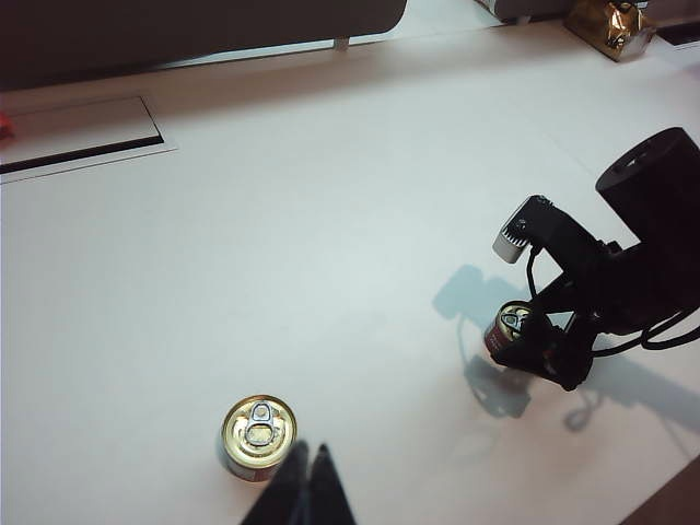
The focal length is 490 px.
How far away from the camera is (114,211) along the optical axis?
0.509 m

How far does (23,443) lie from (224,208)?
0.279m

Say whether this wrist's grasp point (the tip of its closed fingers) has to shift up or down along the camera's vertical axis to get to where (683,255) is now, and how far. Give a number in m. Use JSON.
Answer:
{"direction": "up", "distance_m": 0.043}

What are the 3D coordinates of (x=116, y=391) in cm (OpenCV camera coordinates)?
(-19.5, 10.2, 40.1)

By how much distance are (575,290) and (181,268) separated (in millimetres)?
356

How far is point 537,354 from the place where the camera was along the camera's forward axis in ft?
1.328

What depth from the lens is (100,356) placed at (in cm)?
41.6

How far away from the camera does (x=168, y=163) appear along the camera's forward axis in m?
0.565

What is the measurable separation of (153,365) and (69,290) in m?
0.110

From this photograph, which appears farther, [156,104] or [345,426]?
[156,104]

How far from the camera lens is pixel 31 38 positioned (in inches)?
21.30

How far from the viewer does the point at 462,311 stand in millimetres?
515

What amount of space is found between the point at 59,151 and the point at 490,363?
0.508 metres

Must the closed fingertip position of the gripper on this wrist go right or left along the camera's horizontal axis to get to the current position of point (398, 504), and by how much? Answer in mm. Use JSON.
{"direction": "right", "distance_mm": 40}

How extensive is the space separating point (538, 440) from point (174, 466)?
307mm

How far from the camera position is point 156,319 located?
1.462ft

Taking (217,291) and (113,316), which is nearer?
(113,316)

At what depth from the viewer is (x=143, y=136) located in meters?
0.584

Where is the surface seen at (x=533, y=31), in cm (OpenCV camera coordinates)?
(33.2, -44.5, 95.5)

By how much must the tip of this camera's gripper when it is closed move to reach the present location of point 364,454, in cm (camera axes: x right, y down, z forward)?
(1.4, 11.8, 31.3)

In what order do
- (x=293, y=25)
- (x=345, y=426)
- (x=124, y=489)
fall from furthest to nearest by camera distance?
(x=293, y=25), (x=345, y=426), (x=124, y=489)

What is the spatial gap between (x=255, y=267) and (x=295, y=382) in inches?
5.11

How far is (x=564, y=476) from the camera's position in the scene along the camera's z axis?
428mm

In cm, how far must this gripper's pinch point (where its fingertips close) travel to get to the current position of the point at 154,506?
32.6

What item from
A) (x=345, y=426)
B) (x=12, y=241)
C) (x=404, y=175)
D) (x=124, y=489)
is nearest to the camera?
(x=124, y=489)

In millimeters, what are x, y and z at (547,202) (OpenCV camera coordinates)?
(158, -51, 417)
